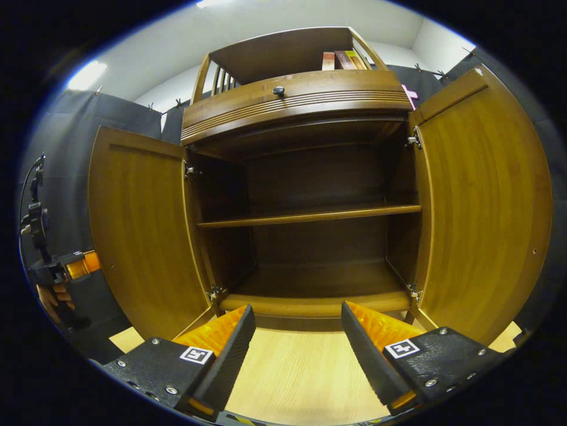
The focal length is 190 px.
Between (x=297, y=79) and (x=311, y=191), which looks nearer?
(x=297, y=79)

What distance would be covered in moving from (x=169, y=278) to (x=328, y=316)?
1.317ft

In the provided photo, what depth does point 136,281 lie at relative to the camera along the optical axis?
26.8cm

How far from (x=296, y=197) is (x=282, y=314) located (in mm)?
518

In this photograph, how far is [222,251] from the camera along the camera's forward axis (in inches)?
23.73

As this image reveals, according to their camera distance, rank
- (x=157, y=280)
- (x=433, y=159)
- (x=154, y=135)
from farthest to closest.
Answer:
(x=154, y=135)
(x=157, y=280)
(x=433, y=159)

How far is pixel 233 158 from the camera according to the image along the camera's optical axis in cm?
69.3

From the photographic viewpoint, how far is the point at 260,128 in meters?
0.397

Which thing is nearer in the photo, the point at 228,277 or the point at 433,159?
the point at 433,159

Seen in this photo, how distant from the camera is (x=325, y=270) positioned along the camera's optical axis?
72.1 centimetres

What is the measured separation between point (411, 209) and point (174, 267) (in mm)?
550

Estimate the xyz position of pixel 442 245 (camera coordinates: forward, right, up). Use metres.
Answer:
(0.249, 0.288, -0.064)

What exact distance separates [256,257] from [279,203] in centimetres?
30.3

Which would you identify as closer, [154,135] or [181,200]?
[181,200]

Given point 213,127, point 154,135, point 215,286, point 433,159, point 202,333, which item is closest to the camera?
point 202,333

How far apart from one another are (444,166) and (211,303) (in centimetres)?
67.9

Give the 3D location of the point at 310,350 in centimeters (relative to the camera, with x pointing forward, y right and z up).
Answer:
(36.1, 6.8, -40.1)

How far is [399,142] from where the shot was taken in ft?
1.299

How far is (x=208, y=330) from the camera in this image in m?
0.099

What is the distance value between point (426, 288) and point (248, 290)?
0.555 meters

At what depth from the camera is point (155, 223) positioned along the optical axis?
1.147ft

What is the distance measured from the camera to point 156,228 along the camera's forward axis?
1.151 ft

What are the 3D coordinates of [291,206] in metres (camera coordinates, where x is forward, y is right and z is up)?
(0.791, 0.033, 0.030)
